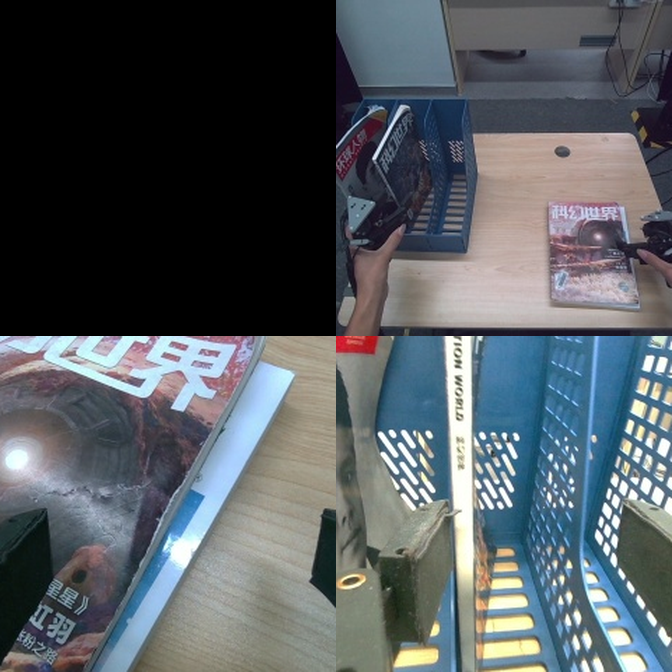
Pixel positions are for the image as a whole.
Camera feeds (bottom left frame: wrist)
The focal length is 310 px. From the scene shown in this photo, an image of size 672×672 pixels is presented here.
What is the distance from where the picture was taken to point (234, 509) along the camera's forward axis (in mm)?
136

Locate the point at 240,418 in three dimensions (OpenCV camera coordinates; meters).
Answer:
(0.031, -0.036, 0.134)

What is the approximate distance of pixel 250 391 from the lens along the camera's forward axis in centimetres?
13.8

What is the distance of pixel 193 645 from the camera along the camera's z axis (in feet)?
0.38

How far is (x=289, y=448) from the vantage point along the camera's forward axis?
147mm

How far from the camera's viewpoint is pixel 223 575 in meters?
0.13

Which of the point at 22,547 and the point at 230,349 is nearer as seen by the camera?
the point at 22,547

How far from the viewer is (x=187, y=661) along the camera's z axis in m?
0.11

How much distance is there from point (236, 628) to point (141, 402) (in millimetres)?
97

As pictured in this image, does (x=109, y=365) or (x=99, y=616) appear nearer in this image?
(x=99, y=616)

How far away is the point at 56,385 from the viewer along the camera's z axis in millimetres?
135

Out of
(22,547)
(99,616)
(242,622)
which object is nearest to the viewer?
(22,547)

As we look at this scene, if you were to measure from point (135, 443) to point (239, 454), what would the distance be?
0.04m

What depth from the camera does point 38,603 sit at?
0.251 ft

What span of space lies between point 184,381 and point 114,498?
60 millimetres

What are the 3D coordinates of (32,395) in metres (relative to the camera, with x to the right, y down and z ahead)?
(-0.059, -0.047, 0.133)

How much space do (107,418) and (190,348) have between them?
0.05 meters

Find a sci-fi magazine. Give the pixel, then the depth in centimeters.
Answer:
(53,453), 12.2 centimeters
